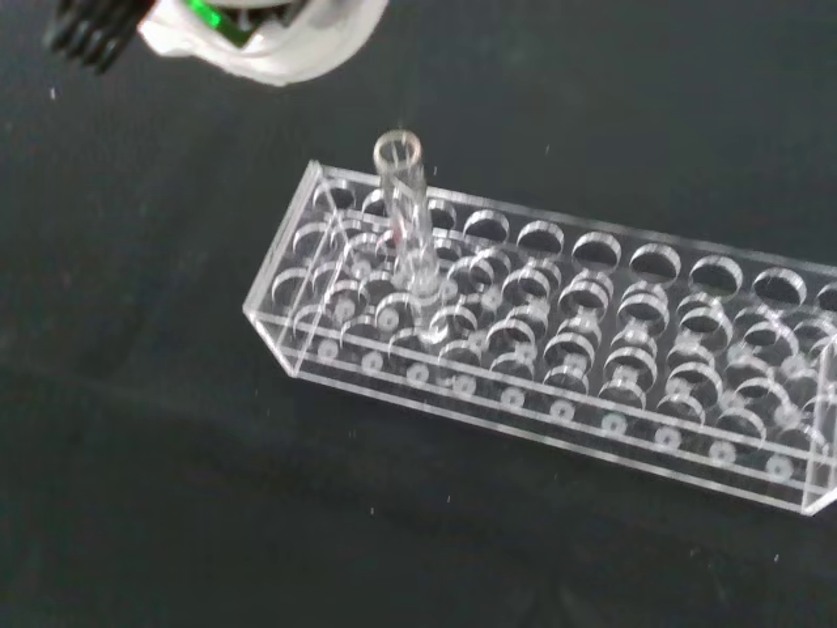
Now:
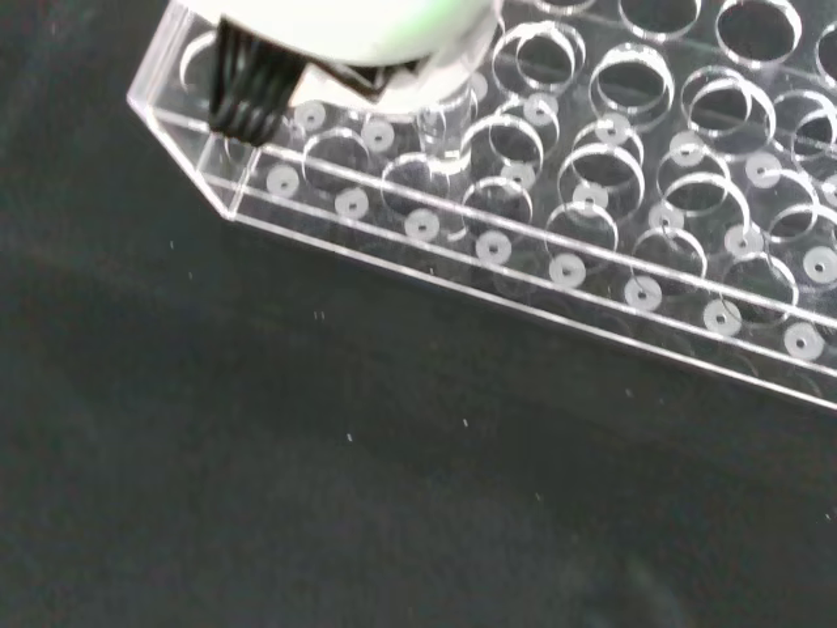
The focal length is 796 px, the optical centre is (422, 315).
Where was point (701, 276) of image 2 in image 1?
[596, 397]
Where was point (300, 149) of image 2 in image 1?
[339, 330]
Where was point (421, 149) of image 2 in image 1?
[415, 326]
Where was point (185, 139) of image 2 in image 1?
[271, 328]
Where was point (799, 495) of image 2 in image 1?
[669, 536]
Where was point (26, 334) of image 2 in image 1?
[163, 456]
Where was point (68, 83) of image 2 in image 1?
[191, 297]
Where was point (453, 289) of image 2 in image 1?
[438, 413]
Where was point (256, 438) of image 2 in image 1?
[312, 516]
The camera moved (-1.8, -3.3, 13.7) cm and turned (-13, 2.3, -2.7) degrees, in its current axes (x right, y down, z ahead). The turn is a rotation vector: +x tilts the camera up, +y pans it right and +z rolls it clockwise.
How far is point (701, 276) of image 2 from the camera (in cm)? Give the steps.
Match in image 1: (596, 397)
Lens distortion: small
Corrected for the turn = (596, 397) rotated by (13, -2.3, 2.7) degrees = (563, 223)
Disparity in x = 563 - 701 = -138 px
Pixels from centre = 563 - 422 = 141 px
Depth = (focal length * move right - pixels from centre * move ahead) / disparity = (796 * (-1.8) - 141 * 13.7) / (-138) = (-1432.8 - 1931.7) / (-138) = -3364.5 / (-138) = 24.4 cm
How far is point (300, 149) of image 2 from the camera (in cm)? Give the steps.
Match in image 1: (339, 330)
Lens distortion: small
Corrected for the turn = (339, 330) rotated by (13, -2.3, 2.7) degrees = (308, 142)
Disparity in x = 308 - 300 = 8 px, too small to triangulate
Depth by eye ≈ 26.3 cm
